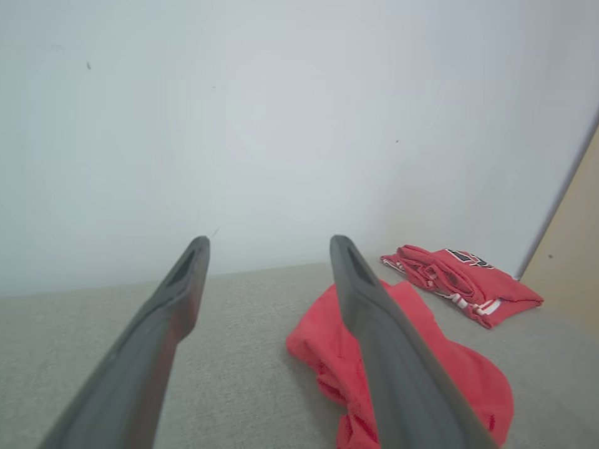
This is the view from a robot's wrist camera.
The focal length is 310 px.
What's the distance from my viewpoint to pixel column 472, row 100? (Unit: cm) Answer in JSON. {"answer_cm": 73.9}
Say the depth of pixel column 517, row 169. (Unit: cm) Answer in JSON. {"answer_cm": 96.0}
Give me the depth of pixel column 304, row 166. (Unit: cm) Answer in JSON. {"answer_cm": 57.7}
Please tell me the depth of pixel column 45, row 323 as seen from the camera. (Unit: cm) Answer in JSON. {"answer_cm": 24.7}
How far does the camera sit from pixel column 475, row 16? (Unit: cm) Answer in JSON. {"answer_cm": 64.7}
